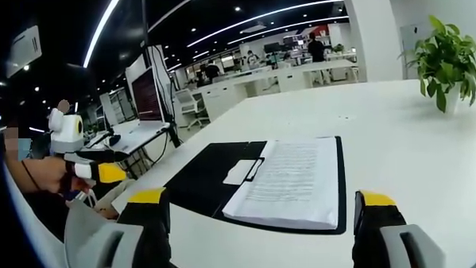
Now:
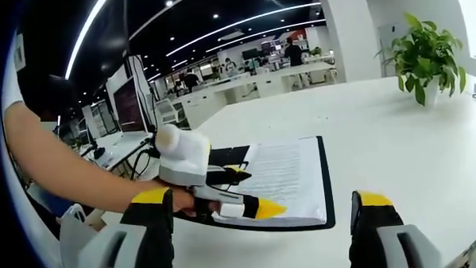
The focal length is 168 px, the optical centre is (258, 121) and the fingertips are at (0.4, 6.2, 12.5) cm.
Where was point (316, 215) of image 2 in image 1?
[327, 219]
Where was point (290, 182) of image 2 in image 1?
[304, 182]
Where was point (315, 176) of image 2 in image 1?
[330, 179]
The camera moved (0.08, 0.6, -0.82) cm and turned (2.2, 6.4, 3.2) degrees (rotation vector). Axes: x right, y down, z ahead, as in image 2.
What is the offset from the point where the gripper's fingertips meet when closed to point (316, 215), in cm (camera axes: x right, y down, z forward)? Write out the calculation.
Same point in image 1: (327, 219)
Lens distortion: too large to triangulate
Estimated depth ≈ 23.2 cm
Right of the camera ≈ 9.4 cm
Down from the camera ≈ 15.4 cm
From the fingertips = (right, down, depth) − fingertips = (9.4, 15.4, 23.2) − (0.4, 6.2, 12.5) = (9.0, 9.2, 10.7) cm
If I closed now, would that point be between the fingertips? no
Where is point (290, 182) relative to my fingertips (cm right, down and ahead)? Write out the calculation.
Same point in image 1: (304, 182)
Lens distortion: small
Corrected for the turn = (304, 182) rotated by (-2.2, -6.4, -3.2) degrees = (288, 186)
Parallax in y = 186 − 182 = 4 px, too small to triangulate
Estimated depth ≈ 33.0 cm
Right of the camera ≈ 6.5 cm
Down from the camera ≈ 12.8 cm
From the fingertips = (right, down, depth) − fingertips = (6.5, 12.8, 33.0) − (0.4, 6.2, 12.5) = (6.1, 6.6, 20.5) cm
If I closed now, would that point be between the fingertips? no
